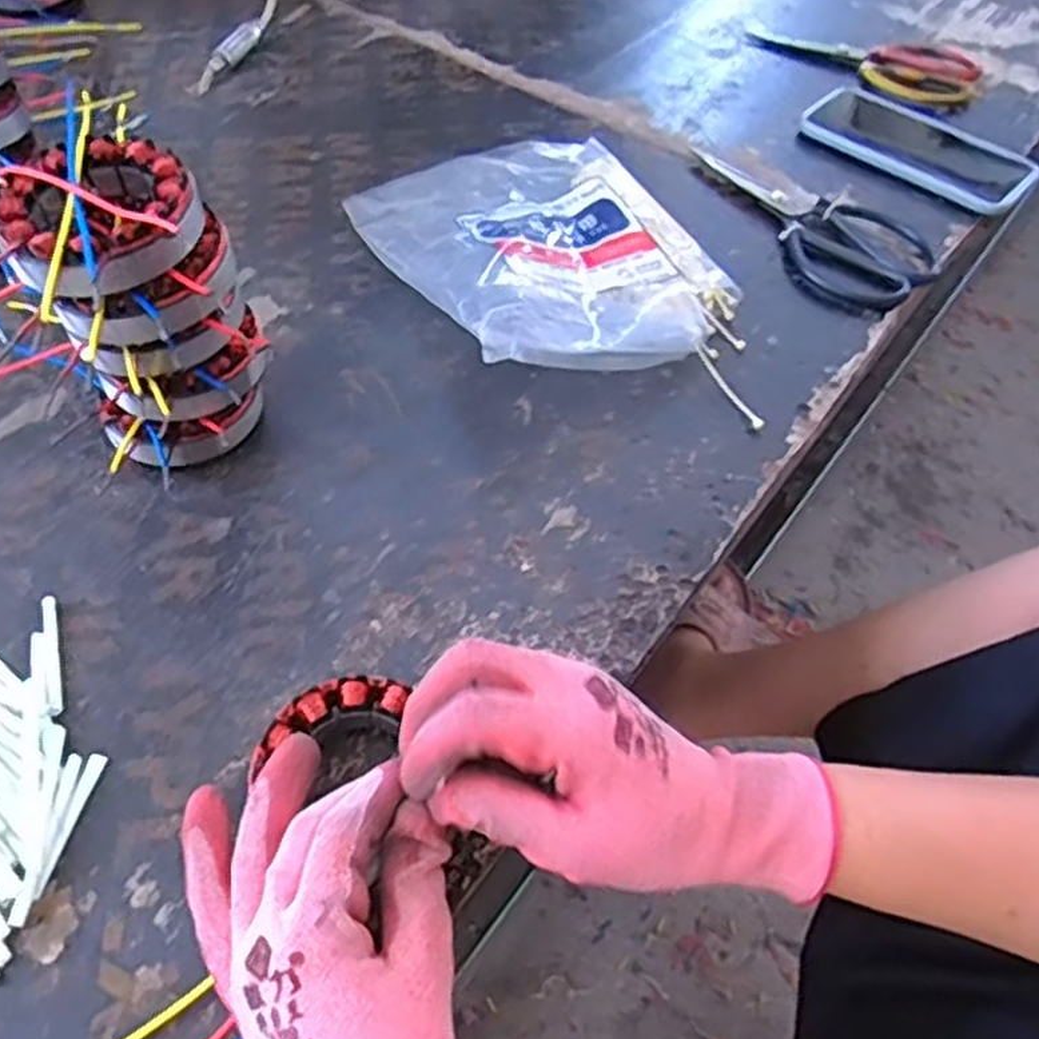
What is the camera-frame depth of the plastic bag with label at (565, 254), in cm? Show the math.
Edge pixels: (372, 254), (709, 256)
True span across the view ≈ 22.3 cm
Span in the image = √((709 - 372)² + (256 - 254)²) = 337 px
Focal length ≈ 880 px
Depth = focal length × true span / span in the image = 880 × 22.3 / 337 = 58.2 cm
